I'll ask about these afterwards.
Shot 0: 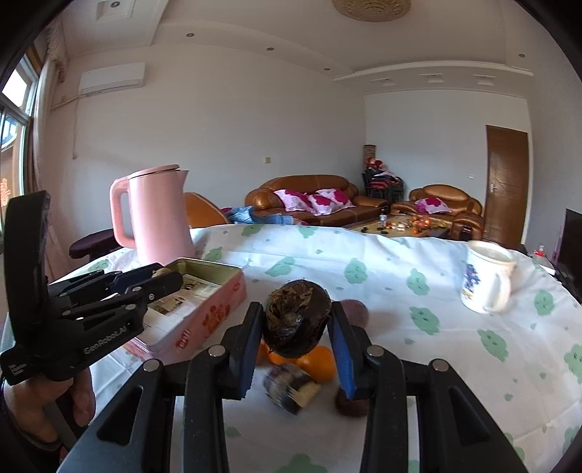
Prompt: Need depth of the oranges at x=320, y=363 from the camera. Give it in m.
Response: 0.19 m

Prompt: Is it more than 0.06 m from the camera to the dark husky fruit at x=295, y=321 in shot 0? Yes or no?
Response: yes

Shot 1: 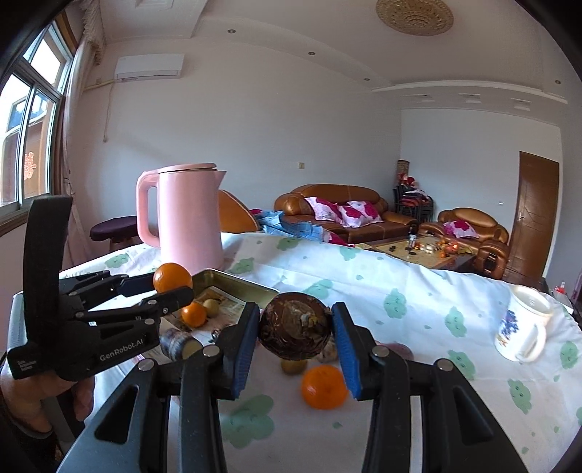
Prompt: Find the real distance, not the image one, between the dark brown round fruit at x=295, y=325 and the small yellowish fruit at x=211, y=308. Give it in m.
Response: 0.24 m

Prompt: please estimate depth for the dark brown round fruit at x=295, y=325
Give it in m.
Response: 0.11 m

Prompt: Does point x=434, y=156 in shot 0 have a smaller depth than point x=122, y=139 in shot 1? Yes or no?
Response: no

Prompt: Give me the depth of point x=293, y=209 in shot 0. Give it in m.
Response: 2.51 m

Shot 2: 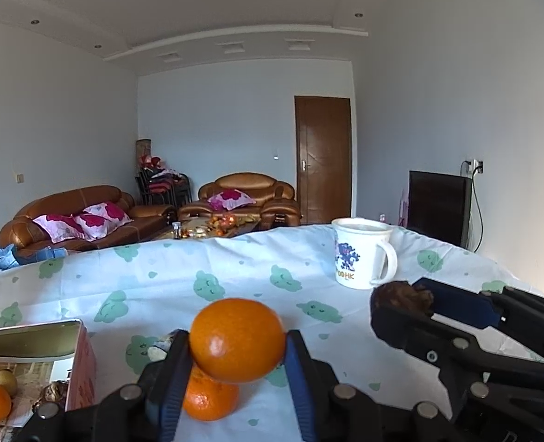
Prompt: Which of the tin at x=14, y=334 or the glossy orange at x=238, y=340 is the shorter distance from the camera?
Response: the glossy orange

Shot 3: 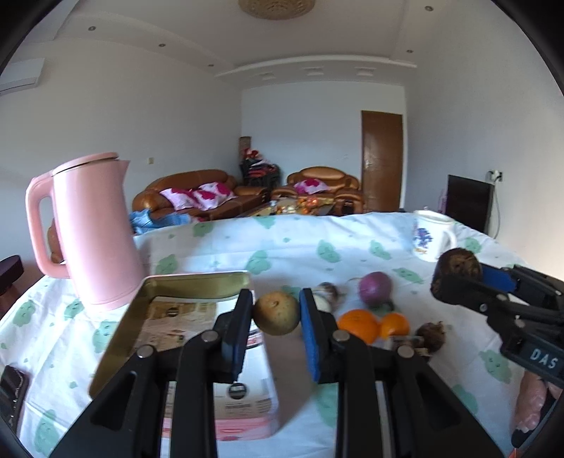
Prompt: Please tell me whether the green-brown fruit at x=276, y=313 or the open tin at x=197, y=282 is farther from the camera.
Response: the open tin

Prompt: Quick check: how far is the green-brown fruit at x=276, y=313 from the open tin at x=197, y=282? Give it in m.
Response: 0.20 m

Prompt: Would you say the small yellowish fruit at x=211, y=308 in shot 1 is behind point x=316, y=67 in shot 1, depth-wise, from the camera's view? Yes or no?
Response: no

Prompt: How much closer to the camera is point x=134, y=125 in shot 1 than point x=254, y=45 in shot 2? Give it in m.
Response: 1.95 m

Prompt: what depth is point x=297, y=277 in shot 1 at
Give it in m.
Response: 0.44 m

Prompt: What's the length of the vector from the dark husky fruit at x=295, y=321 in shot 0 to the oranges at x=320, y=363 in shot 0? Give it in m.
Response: 0.12 m

